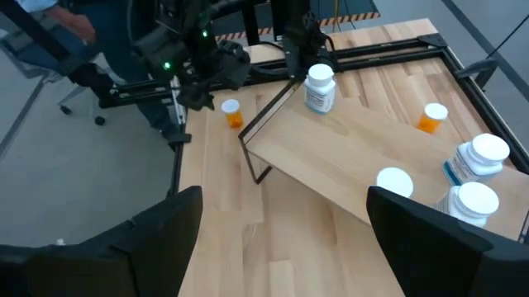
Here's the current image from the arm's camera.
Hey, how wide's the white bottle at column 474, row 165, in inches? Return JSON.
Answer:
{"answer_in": 2.0}
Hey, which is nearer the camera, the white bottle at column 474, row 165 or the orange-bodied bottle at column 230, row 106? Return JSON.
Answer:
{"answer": "white bottle"}
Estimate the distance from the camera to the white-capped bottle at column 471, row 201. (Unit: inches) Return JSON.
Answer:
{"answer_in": 11.9}
